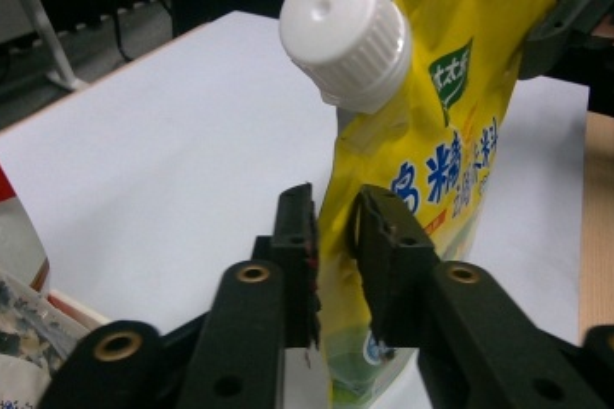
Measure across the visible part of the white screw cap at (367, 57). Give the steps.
Physical span ≈ 2.8 cm
Edge pixels: (289, 57), (410, 57)
Span in pixels = 410 − 289 = 121 px
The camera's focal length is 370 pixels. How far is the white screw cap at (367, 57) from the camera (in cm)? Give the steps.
Depth = focal length × physical span ÷ span in pixels = 370 × 2.8 ÷ 121 = 8.6 cm
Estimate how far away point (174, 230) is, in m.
0.274
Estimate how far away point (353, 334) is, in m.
0.119
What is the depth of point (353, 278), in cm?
10.9
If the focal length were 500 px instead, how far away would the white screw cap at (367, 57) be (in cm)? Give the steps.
Depth = focal length × physical span ÷ span in pixels = 500 × 2.8 ÷ 121 = 11.6 cm
